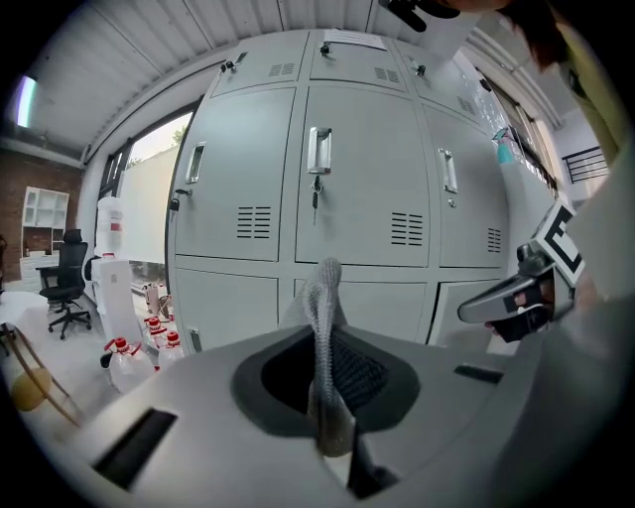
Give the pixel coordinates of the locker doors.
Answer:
(317, 198)

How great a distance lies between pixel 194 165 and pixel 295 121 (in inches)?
9.67

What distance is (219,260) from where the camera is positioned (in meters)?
0.263

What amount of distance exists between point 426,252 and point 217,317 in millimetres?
446

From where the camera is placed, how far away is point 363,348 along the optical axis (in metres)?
0.069

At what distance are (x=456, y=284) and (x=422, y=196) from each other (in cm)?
19.4

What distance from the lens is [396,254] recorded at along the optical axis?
0.848ft

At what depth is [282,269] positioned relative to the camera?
0.262 m

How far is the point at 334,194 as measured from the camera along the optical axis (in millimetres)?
256

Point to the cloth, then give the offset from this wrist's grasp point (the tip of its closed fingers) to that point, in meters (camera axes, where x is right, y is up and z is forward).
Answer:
(321, 317), offset (-0.006, 0.010, -0.013)

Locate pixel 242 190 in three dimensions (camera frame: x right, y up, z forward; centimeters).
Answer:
(-14.6, 12.2, 25.8)

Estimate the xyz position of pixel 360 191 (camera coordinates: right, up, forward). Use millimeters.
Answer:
(77, 114, 255)

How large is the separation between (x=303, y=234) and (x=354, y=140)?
0.215 meters

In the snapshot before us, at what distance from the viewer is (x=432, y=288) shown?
26.0 cm

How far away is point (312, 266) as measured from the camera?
0.261m

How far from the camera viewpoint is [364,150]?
251mm
